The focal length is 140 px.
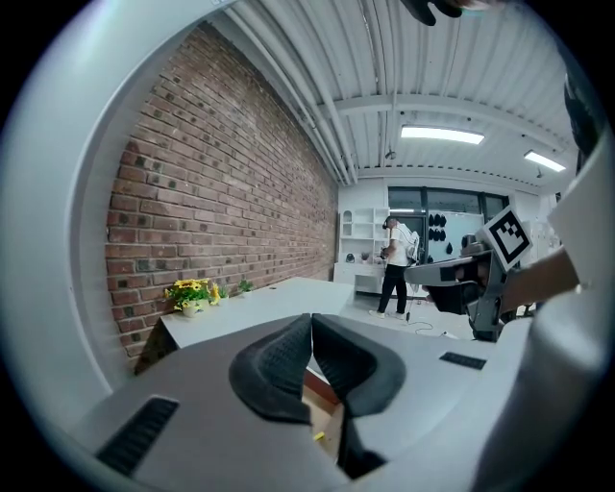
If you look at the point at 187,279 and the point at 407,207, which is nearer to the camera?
the point at 187,279

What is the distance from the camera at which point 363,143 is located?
85.30 inches

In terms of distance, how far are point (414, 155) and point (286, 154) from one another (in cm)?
264.9

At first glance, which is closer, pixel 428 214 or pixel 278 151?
pixel 278 151

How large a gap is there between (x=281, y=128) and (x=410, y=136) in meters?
1.615

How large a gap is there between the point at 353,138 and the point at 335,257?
228.2 centimetres

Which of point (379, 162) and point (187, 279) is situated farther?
point (379, 162)

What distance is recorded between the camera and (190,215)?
560 mm

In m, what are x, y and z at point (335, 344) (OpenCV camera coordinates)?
(0.018, 0.063, 0.081)

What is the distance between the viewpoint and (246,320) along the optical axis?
0.561m

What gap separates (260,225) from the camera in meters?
1.015

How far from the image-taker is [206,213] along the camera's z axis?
63.3 centimetres

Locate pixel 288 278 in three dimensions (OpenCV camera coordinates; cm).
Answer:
(-18.3, 32.8, 140.6)

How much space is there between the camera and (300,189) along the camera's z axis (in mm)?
1541

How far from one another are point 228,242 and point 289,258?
71.0 cm

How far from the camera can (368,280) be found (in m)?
2.958

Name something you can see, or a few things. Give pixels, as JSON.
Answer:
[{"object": "yellow screwdriver", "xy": [318, 436]}, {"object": "person", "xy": [396, 265]}]

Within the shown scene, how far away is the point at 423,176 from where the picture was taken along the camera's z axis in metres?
2.541
